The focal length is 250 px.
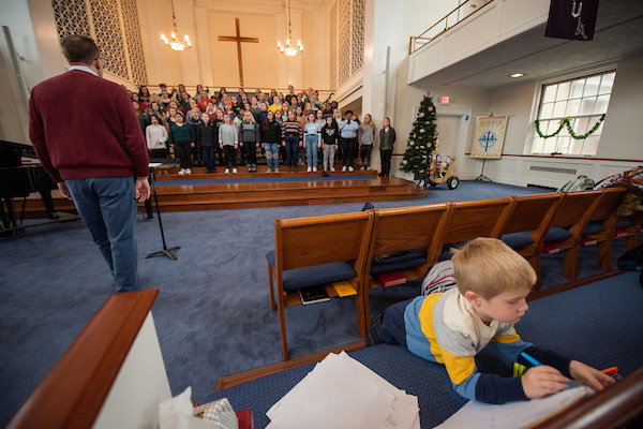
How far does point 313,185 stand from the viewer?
16.9 feet

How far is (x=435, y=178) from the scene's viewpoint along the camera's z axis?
6398 mm

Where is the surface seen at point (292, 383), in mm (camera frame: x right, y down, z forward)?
(-103, 589, 883)

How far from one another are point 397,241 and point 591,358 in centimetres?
92

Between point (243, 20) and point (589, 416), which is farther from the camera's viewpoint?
point (243, 20)

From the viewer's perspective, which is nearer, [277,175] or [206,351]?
[206,351]

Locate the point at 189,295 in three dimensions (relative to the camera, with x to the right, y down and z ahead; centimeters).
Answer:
(-102, 62, 194)

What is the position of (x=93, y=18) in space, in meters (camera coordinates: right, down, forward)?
(-5.53, -4.75, 6.14)

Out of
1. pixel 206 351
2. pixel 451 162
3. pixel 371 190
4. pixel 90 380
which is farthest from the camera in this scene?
pixel 451 162

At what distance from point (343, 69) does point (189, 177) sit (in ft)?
21.8

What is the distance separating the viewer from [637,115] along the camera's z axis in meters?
4.66

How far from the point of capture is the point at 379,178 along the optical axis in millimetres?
6348

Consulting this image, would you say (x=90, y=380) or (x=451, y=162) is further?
(x=451, y=162)

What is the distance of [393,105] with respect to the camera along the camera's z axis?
273 inches

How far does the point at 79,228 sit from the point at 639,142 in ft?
30.6

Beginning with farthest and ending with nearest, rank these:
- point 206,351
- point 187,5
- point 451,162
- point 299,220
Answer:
point 187,5 > point 451,162 > point 206,351 > point 299,220

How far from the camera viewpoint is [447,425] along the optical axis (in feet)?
2.30

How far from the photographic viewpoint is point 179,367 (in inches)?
52.3

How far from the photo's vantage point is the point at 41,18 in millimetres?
4543

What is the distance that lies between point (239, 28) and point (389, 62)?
6.82 meters

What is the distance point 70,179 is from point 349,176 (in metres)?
5.48

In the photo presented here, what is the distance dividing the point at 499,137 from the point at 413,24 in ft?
12.9

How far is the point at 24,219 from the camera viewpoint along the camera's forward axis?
388 centimetres
